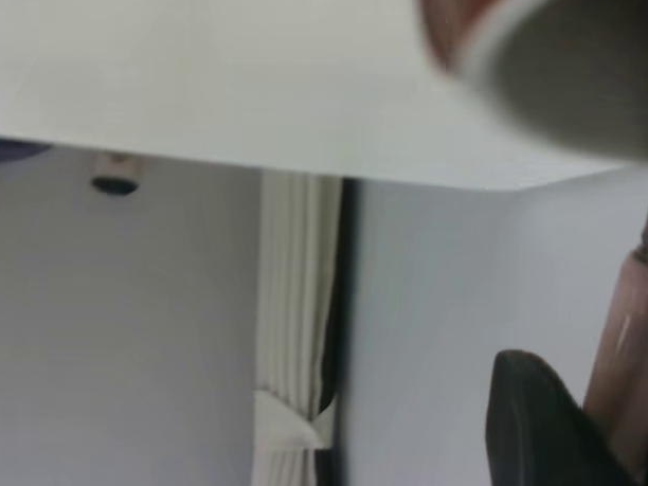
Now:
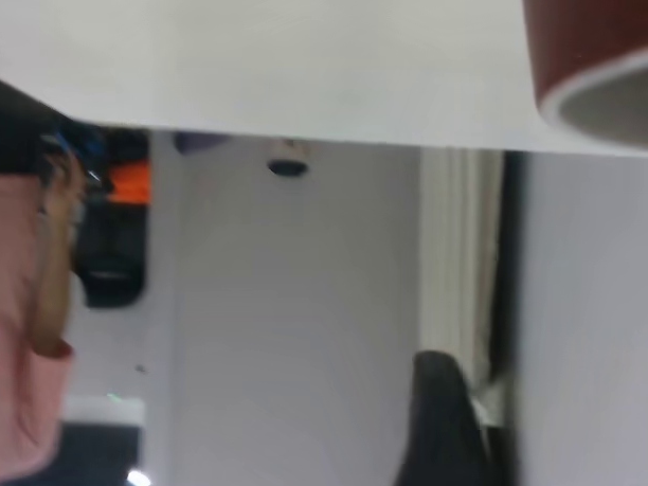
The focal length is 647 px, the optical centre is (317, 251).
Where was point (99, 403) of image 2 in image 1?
out of view
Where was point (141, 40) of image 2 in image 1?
out of view
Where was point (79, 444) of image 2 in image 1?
out of view
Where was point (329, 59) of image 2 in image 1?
[153, 54]
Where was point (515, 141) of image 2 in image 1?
[353, 163]
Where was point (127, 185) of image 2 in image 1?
out of view
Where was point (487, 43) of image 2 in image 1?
[331, 50]
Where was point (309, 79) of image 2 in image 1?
[130, 77]
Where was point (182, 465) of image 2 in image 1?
out of view
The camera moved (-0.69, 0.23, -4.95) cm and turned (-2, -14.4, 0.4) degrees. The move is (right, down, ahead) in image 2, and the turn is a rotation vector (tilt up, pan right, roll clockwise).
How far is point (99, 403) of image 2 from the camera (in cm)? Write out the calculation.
Match in image 1: out of view, so can't triangulate
Depth by eye: about 172.0 cm
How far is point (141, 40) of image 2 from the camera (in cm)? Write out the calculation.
Match in image 1: out of view, so can't triangulate
Depth by eye: about 38.0 cm
